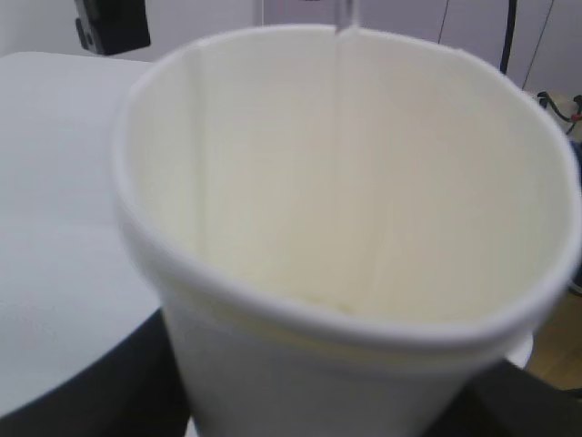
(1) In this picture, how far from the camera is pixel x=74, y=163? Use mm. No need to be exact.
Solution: 393 millimetres
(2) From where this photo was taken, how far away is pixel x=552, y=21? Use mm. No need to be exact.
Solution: 1577 millimetres
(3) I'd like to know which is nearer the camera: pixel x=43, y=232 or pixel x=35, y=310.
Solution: Pixel x=35, y=310
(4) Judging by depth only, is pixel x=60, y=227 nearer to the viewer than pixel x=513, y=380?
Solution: Nope
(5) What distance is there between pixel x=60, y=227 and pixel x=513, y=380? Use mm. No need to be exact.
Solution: 317 millimetres
